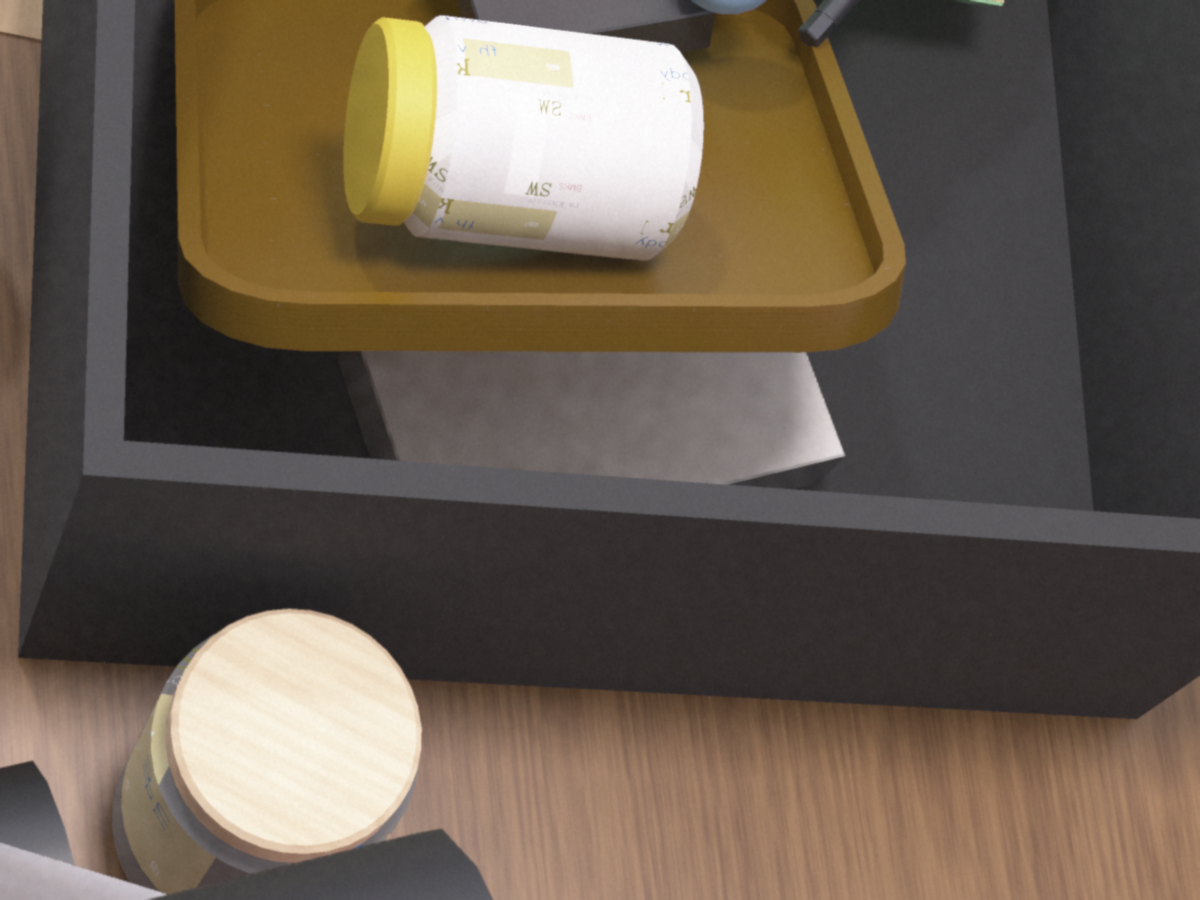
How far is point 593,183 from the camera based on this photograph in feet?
3.25

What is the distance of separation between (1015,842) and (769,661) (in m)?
0.12

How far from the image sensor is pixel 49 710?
1068 mm

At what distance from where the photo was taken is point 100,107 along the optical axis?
3.154 ft

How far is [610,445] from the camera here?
1122mm

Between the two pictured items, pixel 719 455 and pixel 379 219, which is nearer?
pixel 379 219

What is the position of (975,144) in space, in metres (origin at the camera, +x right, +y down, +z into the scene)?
(0.143, -0.117, 1.242)

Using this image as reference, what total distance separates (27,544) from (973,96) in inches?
16.28

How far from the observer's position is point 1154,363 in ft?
3.79

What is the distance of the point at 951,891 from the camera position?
3.712ft

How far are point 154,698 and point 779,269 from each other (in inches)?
9.90

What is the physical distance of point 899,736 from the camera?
114.8 centimetres

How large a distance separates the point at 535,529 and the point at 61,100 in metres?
0.23

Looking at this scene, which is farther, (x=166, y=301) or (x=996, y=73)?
(x=996, y=73)

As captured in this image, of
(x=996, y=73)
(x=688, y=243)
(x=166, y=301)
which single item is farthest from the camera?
(x=996, y=73)

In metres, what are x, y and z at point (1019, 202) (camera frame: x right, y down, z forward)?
(0.160, -0.094, 1.238)

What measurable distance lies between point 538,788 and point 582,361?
149 millimetres

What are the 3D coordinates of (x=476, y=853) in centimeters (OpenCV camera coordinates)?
(-4.1, 13.5, 109.0)

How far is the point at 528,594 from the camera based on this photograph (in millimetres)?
1026

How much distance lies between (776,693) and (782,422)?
0.10 meters

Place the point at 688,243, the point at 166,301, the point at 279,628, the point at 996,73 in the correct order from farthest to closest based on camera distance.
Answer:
the point at 996,73 → the point at 166,301 → the point at 688,243 → the point at 279,628

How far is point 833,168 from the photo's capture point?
1099mm
